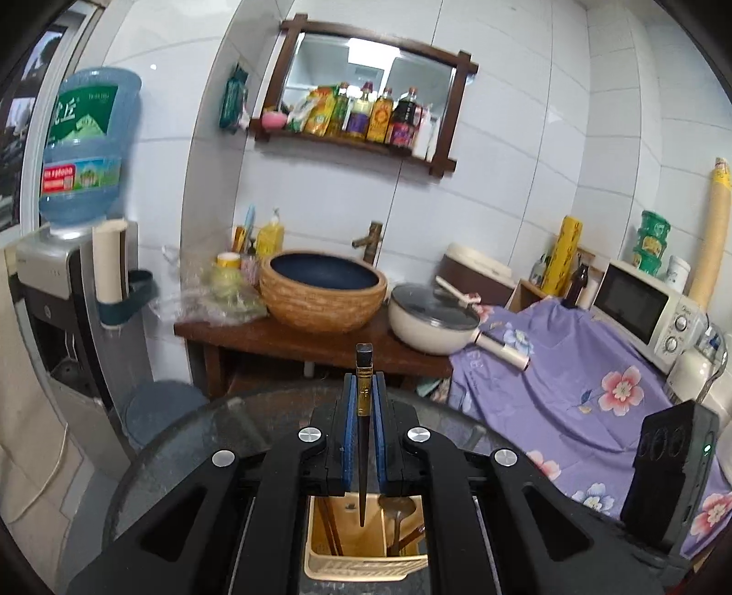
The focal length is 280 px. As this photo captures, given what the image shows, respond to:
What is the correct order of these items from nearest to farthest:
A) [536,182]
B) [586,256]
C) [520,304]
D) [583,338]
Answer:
[583,338] < [586,256] < [536,182] < [520,304]

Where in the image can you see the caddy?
(366, 555)

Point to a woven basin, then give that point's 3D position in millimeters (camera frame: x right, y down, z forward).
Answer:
(322, 290), at (-106, -42, 680)

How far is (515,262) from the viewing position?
1.169m

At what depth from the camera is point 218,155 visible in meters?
0.680

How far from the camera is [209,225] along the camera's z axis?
2.526ft

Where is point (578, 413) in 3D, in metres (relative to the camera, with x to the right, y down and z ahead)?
(0.639, 0.318, 0.617)

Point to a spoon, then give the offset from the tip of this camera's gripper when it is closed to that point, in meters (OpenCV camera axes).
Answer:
[396,512], offset (0.030, 0.165, 0.090)

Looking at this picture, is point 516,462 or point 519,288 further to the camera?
point 519,288

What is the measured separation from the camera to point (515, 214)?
1070 millimetres

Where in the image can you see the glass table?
(201, 439)

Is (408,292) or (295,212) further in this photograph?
(295,212)

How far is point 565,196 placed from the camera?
3.410ft

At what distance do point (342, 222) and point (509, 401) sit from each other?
850 millimetres

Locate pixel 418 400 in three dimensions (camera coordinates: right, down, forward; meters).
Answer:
(0.121, 0.212, 0.613)

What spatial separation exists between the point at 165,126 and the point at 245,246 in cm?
54.2

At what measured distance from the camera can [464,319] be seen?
78.2 cm

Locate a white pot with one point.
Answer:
(435,322)

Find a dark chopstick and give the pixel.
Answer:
[363, 439]

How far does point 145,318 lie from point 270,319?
0.431m

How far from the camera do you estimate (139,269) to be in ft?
1.925

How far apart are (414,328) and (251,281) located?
0.519 m

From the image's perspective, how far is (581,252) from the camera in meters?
0.928
